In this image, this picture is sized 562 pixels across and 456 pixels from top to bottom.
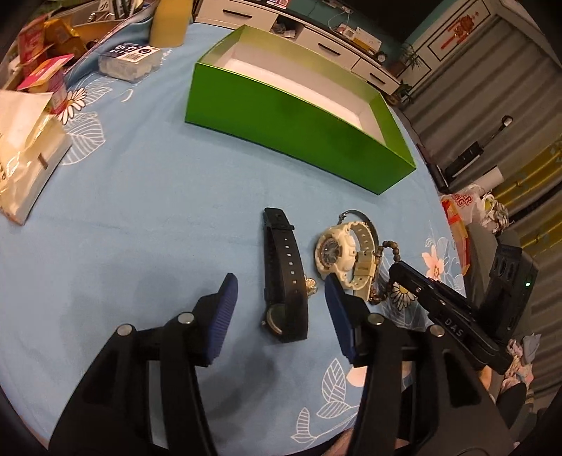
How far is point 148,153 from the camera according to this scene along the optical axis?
0.163 m

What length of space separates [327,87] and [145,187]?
34.3 centimetres

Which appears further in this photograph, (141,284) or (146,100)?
(146,100)

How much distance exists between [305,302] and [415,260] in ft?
0.753

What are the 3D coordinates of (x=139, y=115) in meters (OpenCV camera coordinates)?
(-0.150, -0.113, 0.172)

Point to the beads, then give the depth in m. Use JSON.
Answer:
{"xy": [390, 246], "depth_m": 0.217}

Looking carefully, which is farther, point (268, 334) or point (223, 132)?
point (223, 132)

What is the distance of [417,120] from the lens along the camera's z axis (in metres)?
2.057

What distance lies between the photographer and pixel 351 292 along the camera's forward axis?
0.200 m

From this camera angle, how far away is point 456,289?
0.318 metres

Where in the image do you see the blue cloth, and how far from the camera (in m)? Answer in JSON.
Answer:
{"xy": [141, 196], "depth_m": 0.148}

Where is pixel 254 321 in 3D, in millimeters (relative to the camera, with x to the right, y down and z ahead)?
(-20, 75, 150)

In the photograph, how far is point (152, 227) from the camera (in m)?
0.144

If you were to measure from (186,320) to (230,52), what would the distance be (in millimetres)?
354

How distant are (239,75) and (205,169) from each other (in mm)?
91

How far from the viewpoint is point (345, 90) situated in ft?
1.086

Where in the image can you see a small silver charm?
(311, 286)

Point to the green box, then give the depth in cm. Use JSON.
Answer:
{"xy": [295, 119], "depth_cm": 19.2}

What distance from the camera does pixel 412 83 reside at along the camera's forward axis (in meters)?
1.848

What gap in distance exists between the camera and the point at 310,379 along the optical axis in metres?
0.145

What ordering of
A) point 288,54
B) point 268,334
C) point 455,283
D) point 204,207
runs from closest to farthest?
1. point 268,334
2. point 204,207
3. point 288,54
4. point 455,283
